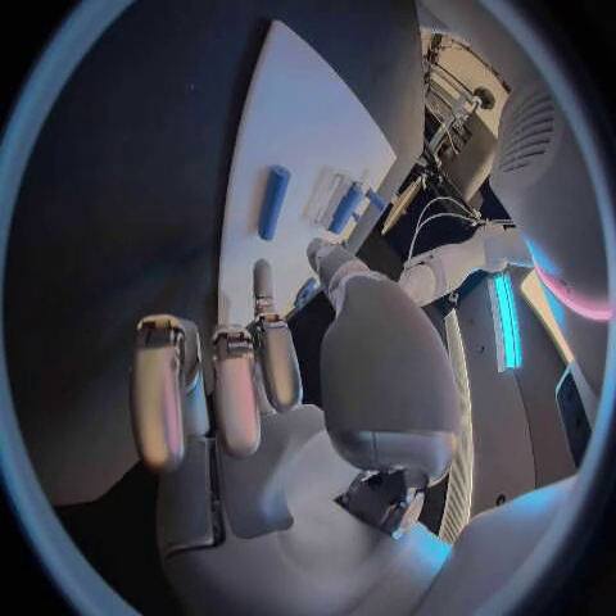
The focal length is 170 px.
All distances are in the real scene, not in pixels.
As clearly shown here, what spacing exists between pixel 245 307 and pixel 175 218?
0.492 feet

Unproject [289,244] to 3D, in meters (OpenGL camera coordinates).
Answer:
(-0.019, 0.065, -0.214)

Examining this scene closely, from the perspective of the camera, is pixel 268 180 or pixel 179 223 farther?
pixel 268 180

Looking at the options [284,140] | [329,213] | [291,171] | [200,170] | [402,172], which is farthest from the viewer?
[402,172]

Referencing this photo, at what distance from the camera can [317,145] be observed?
0.128m

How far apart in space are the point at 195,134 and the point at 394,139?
334 mm

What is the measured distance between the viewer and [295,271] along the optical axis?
295 millimetres

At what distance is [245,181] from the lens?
0.335 feet

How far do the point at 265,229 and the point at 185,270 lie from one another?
0.066 meters

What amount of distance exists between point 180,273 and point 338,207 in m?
0.190

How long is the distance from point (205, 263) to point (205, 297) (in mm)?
33

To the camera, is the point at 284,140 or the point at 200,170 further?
the point at 284,140

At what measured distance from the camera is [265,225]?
0.419 ft

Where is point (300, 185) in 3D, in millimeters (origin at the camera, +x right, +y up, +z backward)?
(-3, 95, -151)

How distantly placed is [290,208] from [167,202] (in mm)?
119

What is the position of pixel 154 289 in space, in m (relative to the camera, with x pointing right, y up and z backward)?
(-0.101, 0.010, -0.090)

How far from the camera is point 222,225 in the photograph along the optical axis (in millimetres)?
113

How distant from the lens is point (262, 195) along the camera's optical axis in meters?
0.123

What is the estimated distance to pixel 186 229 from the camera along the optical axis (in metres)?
0.089

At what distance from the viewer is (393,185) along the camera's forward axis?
46.8 cm

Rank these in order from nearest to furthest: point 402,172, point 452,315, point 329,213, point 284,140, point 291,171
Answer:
1. point 284,140
2. point 291,171
3. point 329,213
4. point 402,172
5. point 452,315

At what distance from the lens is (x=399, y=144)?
0.886 feet

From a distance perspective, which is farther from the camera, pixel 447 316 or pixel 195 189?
pixel 447 316
